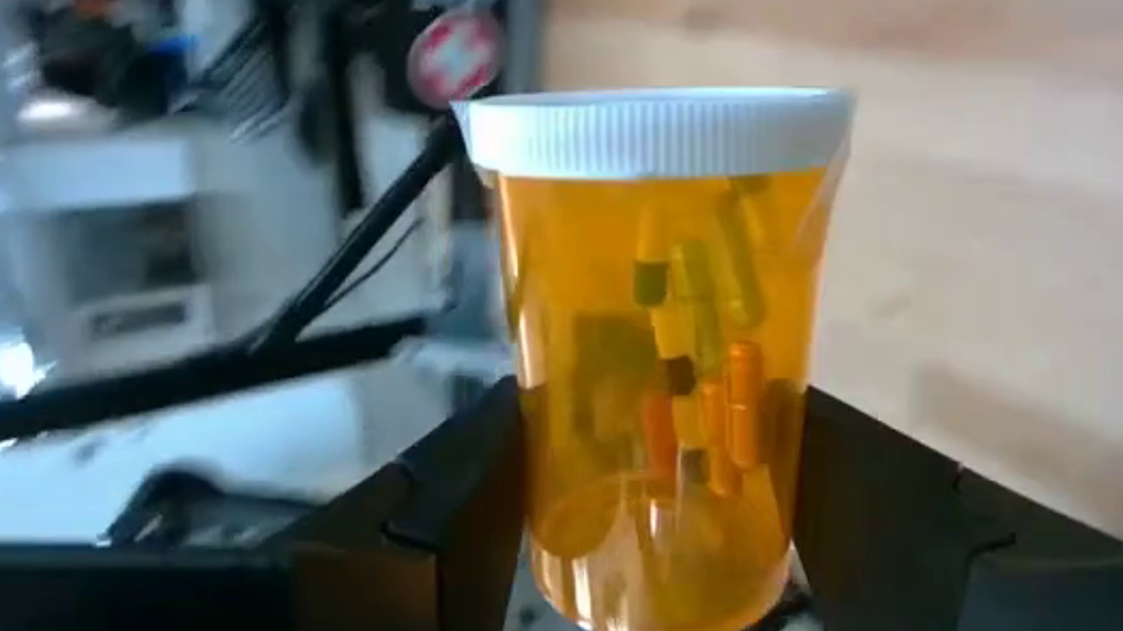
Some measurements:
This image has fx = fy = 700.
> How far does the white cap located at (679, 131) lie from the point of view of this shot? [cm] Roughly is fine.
Approximately 7 centimetres
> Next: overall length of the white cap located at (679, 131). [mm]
Approximately 46 millimetres
